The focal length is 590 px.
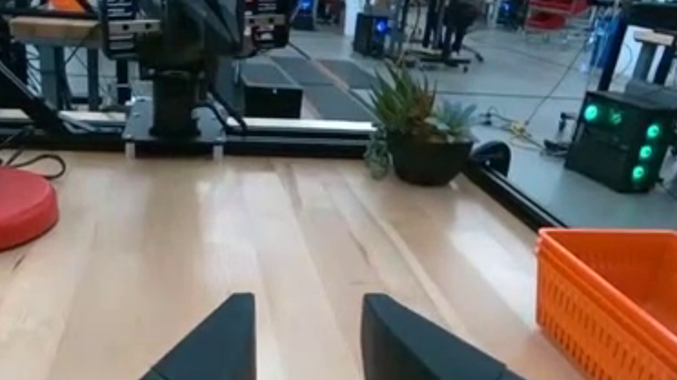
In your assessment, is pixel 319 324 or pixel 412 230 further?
pixel 412 230

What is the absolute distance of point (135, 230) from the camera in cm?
50.7

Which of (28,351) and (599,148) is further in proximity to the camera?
(599,148)

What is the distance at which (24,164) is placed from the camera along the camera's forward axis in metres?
0.617

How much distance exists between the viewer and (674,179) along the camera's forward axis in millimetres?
3645

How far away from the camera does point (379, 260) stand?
1.680ft

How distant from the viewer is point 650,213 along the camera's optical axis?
3.134 meters

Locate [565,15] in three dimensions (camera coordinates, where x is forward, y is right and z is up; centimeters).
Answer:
(549.8, 193.2, 150.1)

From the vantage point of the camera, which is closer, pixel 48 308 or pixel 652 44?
pixel 48 308

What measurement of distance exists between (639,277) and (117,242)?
41.1cm

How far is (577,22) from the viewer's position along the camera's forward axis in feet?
18.033

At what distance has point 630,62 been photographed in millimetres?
3912

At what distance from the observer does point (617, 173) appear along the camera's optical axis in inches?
135.70

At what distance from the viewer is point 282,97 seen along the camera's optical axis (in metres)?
2.529

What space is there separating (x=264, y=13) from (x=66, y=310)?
33.9 cm

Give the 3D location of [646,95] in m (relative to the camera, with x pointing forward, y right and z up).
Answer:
(3.577, 1.707, 0.520)

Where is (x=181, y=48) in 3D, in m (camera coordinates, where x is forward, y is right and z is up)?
(0.585, -0.159, 0.142)

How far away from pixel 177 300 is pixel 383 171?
14.92 inches

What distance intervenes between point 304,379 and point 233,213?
0.813 feet

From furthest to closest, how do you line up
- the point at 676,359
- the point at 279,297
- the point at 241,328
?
the point at 279,297 → the point at 676,359 → the point at 241,328

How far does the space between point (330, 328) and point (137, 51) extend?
13.75 inches

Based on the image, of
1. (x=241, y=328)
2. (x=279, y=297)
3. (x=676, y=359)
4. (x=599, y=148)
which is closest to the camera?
(x=241, y=328)

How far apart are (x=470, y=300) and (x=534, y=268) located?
0.101 meters
